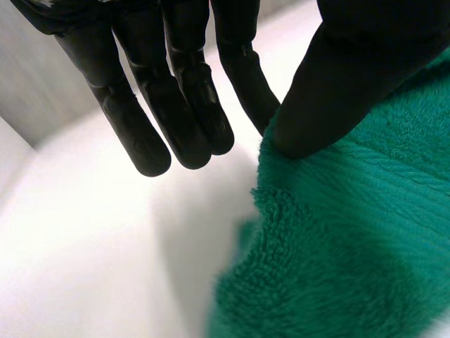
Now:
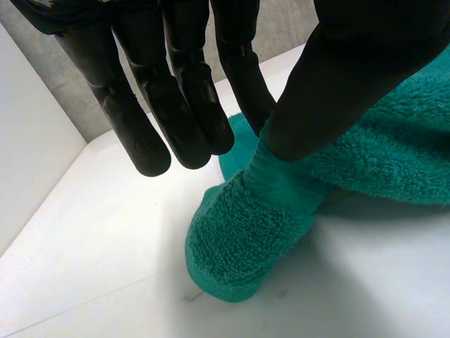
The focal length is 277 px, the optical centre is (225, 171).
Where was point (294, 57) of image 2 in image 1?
[265, 35]
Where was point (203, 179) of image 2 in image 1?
[189, 202]
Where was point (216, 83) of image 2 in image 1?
hidden
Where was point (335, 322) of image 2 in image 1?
out of view
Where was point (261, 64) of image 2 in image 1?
hidden
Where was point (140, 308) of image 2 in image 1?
out of view
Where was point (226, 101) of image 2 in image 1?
hidden
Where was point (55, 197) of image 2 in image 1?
out of view
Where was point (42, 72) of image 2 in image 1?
out of view
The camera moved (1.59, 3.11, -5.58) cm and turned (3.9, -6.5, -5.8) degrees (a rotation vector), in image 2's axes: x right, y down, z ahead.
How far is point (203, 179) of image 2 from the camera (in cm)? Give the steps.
Match in image 1: (189, 202)
Lens distortion: small
Corrected for the turn = (189, 202) rotated by (-3.9, 6.5, 5.8) degrees = (216, 219)
Disparity in y = 219 - 179 = 40 px
Pixels from centre = 219 - 171 = 48 px
Depth = (focal length * move down - pixels from centre * move ahead) / disparity = (277 * 3.11 - 48 * (-5.58)) / 40 = (861.47 - (-267.84)) / 40 = 1129.31 / 40 = 28.2 cm
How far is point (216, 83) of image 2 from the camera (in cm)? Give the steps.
Match in image 1: hidden, so can't triangulate
Estimated depth ≈ 66.5 cm
